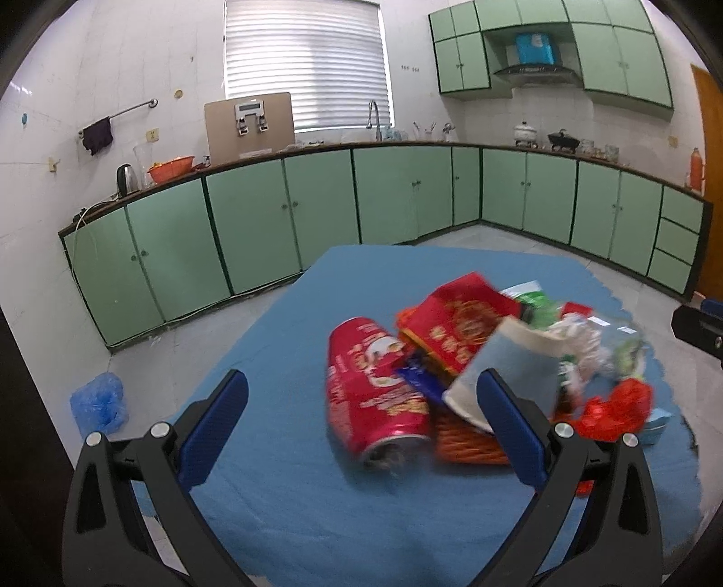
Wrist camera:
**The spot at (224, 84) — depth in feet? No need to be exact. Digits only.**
4

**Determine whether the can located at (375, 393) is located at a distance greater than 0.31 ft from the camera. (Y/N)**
Y

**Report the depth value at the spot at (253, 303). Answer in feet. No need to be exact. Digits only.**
5

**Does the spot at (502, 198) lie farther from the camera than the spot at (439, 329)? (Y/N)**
Y

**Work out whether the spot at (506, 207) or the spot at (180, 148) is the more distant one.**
spot at (506, 207)

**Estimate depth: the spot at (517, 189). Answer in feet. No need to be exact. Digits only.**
7

